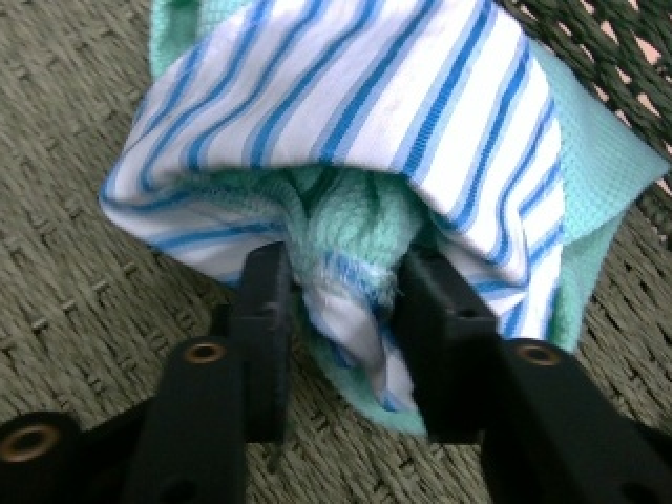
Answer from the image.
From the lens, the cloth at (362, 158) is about 77 mm away.
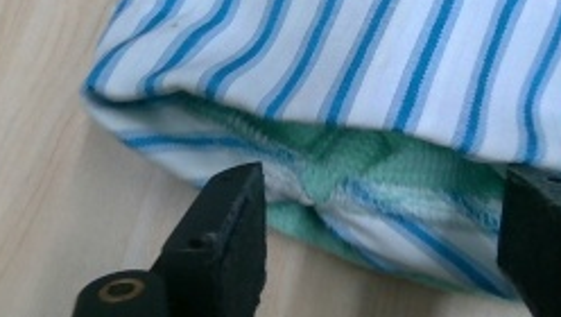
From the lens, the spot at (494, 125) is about 103 mm away.
